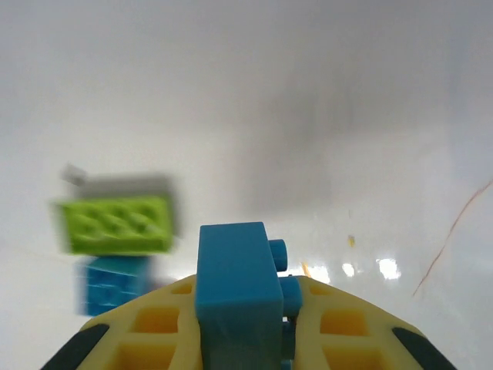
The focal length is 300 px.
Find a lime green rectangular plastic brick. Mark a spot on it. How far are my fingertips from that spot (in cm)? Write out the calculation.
Where the fingertips would meet: at (249, 293), depth ≈ 9.4 cm
Lime green rectangular plastic brick: at (131, 227), depth ≈ 16.4 cm
Forward = object depth − fingertip depth = 16.4 − 9.4 = 7.0 cm
Right of the fingertips ≈ -6.3 cm
Down from the fingertips ≈ -1.1 cm
Total distance = √(forward² + right² + down²) = √(7.0² + (-6.3)² + (-1.1)²) = 9.5 cm
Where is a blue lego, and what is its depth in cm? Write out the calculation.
Pixel: (117, 279)
Edges: (85, 285), (150, 285)
Apparent size = 150 − 85 = 65 px
Physical size ≈ 3.5 cm
Distance from the camera = focal length × physical size / apparent size = 300 × 3.5 / 65 = 16.2 cm
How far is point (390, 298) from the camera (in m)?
0.167
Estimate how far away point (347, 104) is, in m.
0.148
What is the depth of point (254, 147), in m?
0.159
